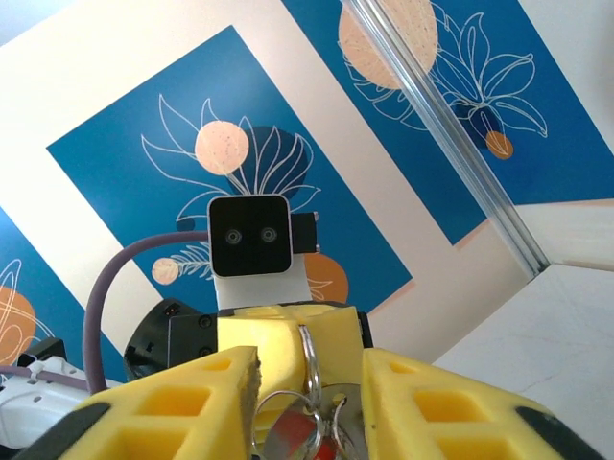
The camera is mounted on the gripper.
<question>Quick one: depth of point (412,62), in m? Return JSON.</question>
<answer>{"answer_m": 0.735}</answer>
<question>Quick one: depth of point (566,314), in m? Return JSON.</question>
<answer>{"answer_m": 0.593}</answer>
<question>Quick one: depth of point (448,101), in m? Return JSON.</question>
<answer>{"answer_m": 0.729}</answer>
<question>Quick one: depth of the red-headed key located at (303,436), in m? Return JSON.</question>
<answer>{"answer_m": 0.113}</answer>
